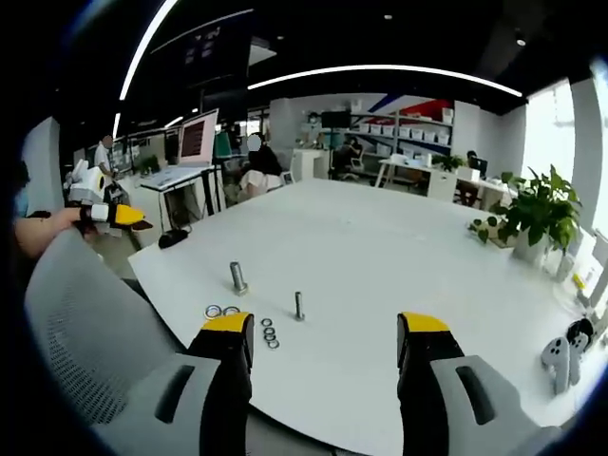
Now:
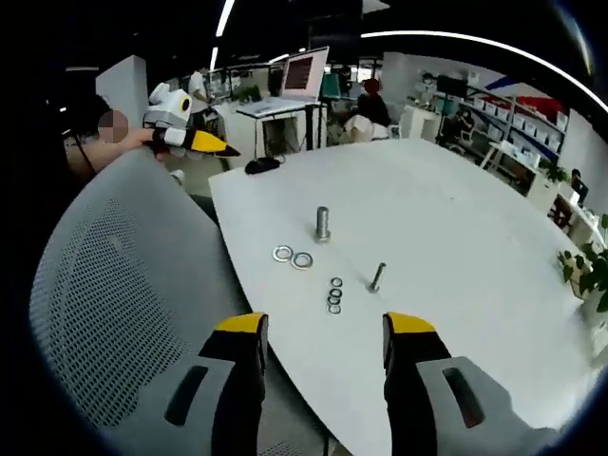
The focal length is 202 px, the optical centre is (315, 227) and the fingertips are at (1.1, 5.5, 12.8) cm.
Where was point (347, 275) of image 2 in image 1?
[273, 314]
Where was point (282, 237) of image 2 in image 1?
[207, 298]
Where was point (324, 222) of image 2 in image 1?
[239, 275]
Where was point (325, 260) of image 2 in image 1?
[250, 308]
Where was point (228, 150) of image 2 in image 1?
[142, 222]
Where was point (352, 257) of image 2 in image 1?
[272, 298]
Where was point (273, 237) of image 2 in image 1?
[199, 301]
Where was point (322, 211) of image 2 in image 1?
[234, 265]
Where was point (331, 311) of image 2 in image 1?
[271, 346]
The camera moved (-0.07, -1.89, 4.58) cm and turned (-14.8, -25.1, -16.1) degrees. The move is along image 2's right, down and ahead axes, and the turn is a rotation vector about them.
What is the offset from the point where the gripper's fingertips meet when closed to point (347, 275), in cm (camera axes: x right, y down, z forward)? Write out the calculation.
In image 1: (273, 314)
Lens distortion: too large to triangulate
Depth by eye ≈ 31.5 cm
Right of the camera = (x - centre x) × depth / focal length = (347 - 315) × 31.5 / 202 = 5.0 cm
Down from the camera = (y - centre y) × depth / focal length = (275 - 227) × 31.5 / 202 = 7.5 cm
From the fingertips = (right, down, depth) - fingertips = (5.0, 7.5, 31.5) - (1.1, 5.5, 12.8) = (3.9, 2.0, 18.7) cm
Is that point where the fingertips would close? no
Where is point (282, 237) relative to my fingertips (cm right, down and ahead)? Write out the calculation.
In image 1: (207, 298)
Lens distortion: too large to triangulate
Depth by eye ≈ 37.7 cm
Right of the camera ≈ -6.3 cm
Down from the camera ≈ 2.0 cm
From the fingertips = (right, down, depth) - fingertips = (-6.3, 2.0, 37.7) - (1.1, 5.5, 12.8) = (-7.4, -3.5, 24.9) cm
Is that point where the fingertips would close? no
